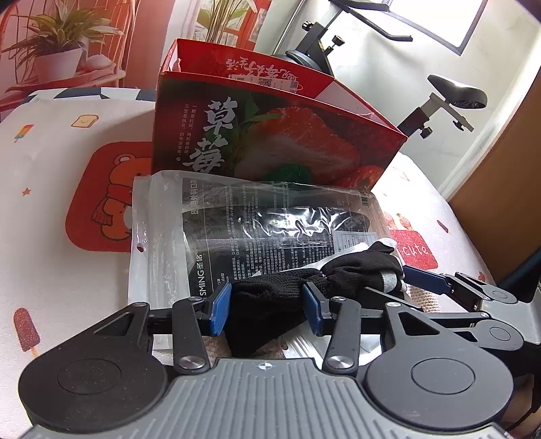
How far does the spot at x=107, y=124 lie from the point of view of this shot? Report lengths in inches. It's about 12.0in away.
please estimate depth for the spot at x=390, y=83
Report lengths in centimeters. Roughly 97.0cm.
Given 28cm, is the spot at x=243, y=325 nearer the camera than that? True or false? True.
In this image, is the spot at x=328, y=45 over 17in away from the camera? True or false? True.
